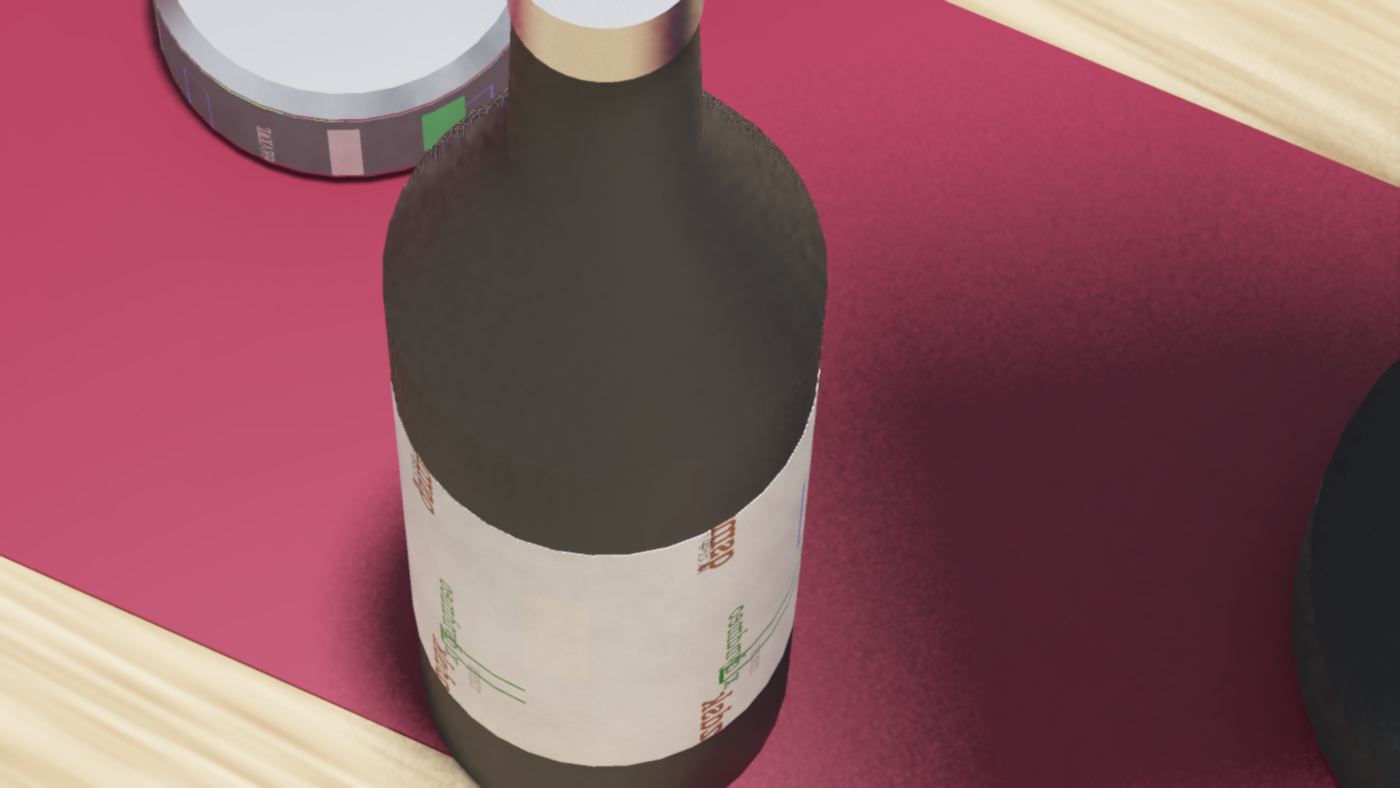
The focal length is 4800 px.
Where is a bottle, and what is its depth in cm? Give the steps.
Position in the image: (604, 409)
Edge pixels: (392, 393), (816, 393)
Apparent span = 816 - 392 = 424 px
Actual span: about 7.3 cm
Depth = focal length * actual span / apparent span = 4800 * 7.3 / 424 = 82.6 cm
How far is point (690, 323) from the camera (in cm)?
78.3
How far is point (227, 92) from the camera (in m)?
1.005
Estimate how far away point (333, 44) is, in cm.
100.3
